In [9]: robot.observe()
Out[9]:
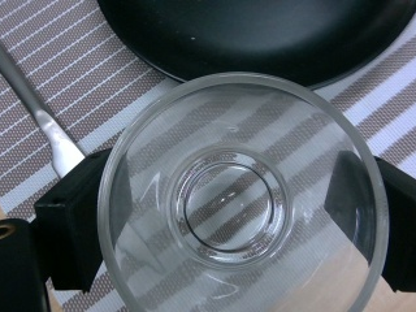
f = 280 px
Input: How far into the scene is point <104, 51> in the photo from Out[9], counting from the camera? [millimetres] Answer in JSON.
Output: {"answer_mm": 193}
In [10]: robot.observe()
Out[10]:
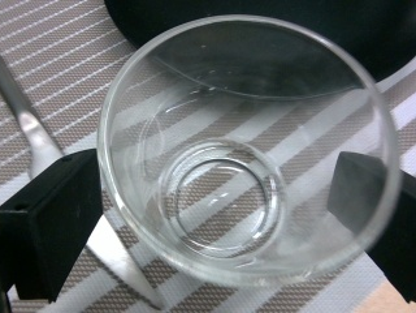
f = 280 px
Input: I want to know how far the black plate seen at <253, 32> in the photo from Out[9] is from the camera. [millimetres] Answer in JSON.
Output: {"answer_mm": 185}
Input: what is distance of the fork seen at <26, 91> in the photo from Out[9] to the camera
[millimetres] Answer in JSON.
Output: {"answer_mm": 183}
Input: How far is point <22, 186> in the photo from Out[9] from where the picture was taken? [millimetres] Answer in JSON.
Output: {"answer_mm": 180}
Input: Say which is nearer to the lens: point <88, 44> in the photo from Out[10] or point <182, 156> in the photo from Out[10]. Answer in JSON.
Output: {"answer": "point <182, 156> in the photo from Out[10]"}
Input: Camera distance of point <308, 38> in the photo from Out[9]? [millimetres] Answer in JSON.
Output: {"answer_mm": 180}
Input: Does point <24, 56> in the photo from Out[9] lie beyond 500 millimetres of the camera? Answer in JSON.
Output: {"answer": false}
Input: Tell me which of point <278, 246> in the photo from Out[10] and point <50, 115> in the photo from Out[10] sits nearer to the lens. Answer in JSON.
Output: {"answer": "point <278, 246> in the photo from Out[10]"}
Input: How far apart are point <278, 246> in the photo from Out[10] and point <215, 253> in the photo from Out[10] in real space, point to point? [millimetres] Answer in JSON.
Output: {"answer_mm": 31}
